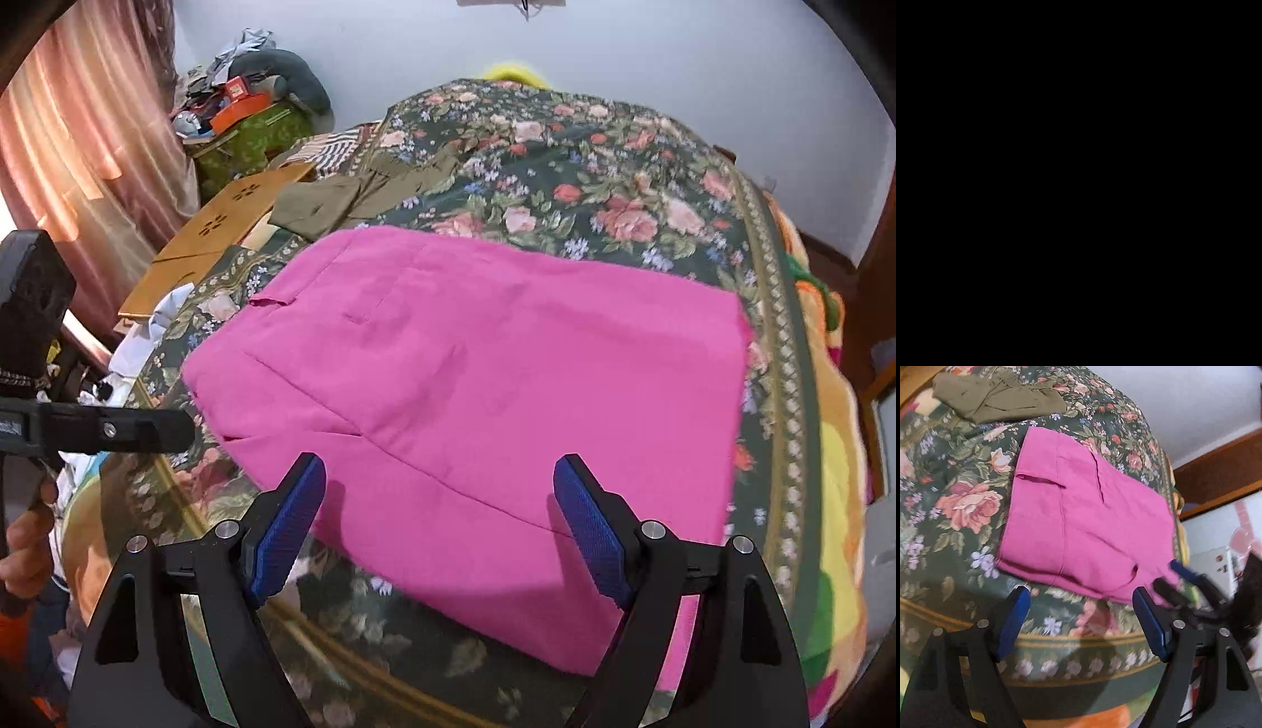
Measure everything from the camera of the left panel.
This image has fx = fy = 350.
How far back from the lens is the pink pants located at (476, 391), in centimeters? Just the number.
17.2

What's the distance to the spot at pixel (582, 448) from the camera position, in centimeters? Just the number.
15.3

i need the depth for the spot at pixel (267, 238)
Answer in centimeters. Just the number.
43.2

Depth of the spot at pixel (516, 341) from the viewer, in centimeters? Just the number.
20.0

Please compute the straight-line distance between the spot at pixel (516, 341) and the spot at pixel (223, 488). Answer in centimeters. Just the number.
17.6

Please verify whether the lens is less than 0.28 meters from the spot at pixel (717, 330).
Yes

